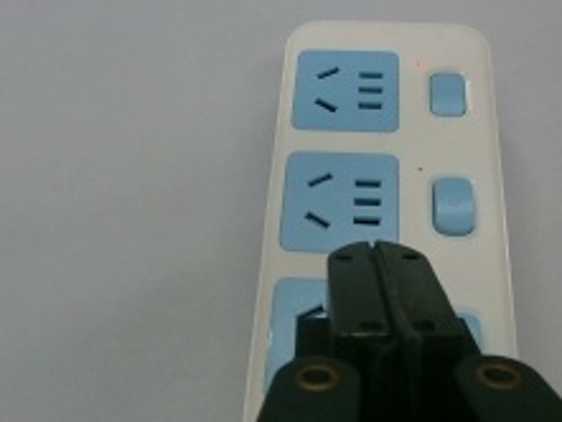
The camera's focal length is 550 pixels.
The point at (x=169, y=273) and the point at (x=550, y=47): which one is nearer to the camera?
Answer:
The point at (x=169, y=273)
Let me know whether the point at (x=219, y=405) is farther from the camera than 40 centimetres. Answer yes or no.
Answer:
No
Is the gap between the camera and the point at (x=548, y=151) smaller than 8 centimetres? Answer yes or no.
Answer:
No
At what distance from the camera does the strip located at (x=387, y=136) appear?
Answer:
17.4 centimetres
